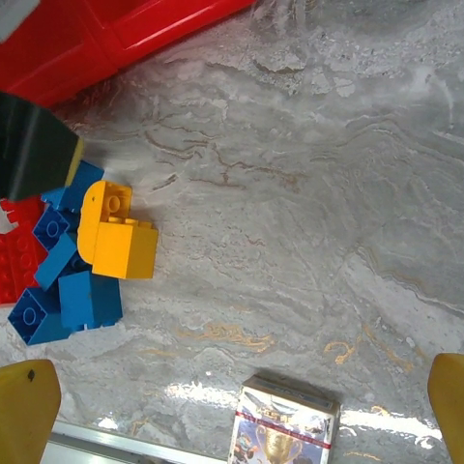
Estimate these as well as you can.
(1) In the direction the fingers point, how far is the small picture card at (281, 424) ahead of the jaws?
Solution: The fingertips would come level with the small picture card at (281, 424) after a forward move of 8.4 centimetres.
(2) Looking at the image, does the small picture card at (281, 424) sit to the right of the end effector? Yes or no?
Solution: Yes.
(3) Quick one: in the hand's frame, is the small picture card at (281, 424) up or down from the tool line, and how far?
Solution: In the gripper's own frame, the small picture card at (281, 424)'s up/down displacement from the approach line is 12.7 centimetres down.
